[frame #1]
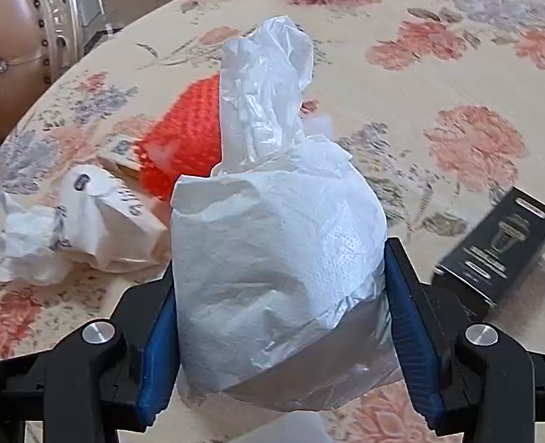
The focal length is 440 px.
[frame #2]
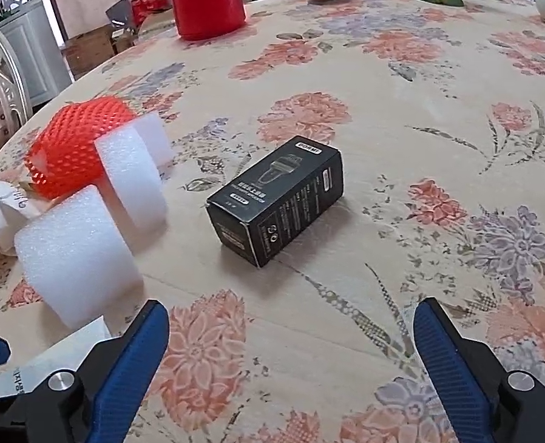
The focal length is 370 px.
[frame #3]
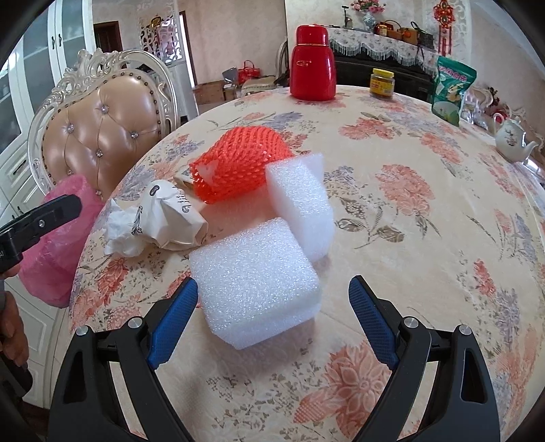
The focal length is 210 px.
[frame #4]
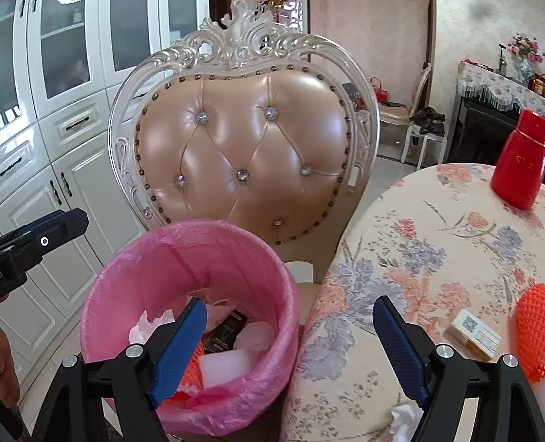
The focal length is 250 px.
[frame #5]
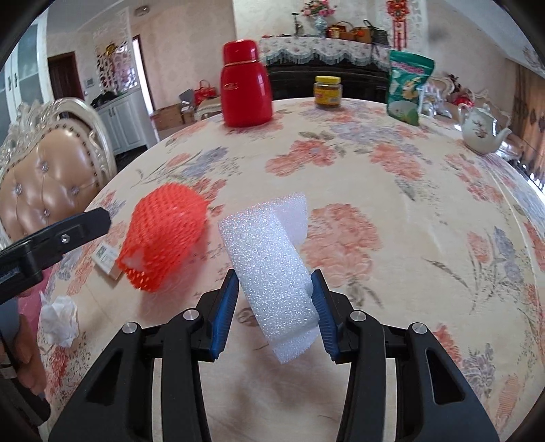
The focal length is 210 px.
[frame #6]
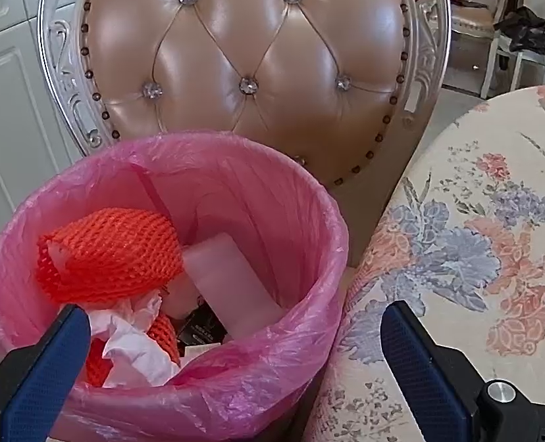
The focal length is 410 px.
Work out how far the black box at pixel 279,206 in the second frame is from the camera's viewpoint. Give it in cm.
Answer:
21.2 cm
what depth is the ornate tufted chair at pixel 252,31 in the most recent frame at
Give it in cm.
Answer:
43.6 cm
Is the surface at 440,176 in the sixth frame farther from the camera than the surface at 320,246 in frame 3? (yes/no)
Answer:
yes
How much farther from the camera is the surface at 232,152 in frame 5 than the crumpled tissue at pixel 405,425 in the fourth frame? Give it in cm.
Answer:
26.3 cm
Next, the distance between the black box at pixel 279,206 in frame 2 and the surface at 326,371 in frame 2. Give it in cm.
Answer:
9.4 cm
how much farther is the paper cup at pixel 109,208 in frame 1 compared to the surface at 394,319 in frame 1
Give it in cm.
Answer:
15.7 cm
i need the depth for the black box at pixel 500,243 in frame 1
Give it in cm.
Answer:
21.4 cm
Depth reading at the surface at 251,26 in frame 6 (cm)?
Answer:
43.3 cm
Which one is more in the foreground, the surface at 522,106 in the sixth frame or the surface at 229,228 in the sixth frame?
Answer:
the surface at 229,228 in the sixth frame
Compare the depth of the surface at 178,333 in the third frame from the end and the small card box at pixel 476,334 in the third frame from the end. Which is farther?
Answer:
the small card box at pixel 476,334 in the third frame from the end
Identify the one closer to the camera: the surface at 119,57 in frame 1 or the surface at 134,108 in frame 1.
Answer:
the surface at 134,108 in frame 1
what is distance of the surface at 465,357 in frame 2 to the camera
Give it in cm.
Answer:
8.1 cm
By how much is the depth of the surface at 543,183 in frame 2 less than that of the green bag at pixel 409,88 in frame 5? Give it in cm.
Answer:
19.9 cm
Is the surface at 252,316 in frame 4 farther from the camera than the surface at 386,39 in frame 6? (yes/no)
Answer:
no
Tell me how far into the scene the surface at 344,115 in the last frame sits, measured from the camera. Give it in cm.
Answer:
50.5 cm
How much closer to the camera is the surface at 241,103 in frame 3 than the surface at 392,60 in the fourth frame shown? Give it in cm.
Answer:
226.1 cm
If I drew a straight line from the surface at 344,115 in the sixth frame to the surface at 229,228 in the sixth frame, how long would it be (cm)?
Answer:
23.3 cm
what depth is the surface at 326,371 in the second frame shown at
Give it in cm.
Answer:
17.1 cm
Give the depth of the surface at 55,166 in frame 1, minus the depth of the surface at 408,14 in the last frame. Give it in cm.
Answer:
-8.4 cm
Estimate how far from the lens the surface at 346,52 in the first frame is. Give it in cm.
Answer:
45.7 cm
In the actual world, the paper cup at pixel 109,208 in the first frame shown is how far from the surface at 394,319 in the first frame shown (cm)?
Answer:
20.7 cm
